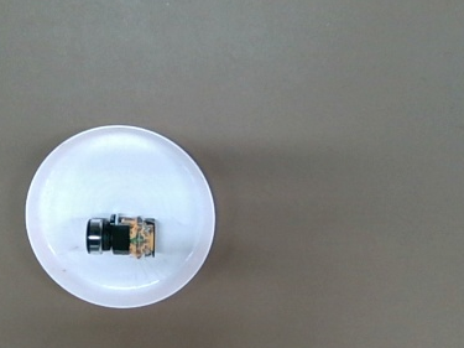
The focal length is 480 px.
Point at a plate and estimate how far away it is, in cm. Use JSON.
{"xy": [126, 170], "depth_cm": 47.1}
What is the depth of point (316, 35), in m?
0.438
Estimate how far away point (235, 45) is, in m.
0.440
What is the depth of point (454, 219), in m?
0.487
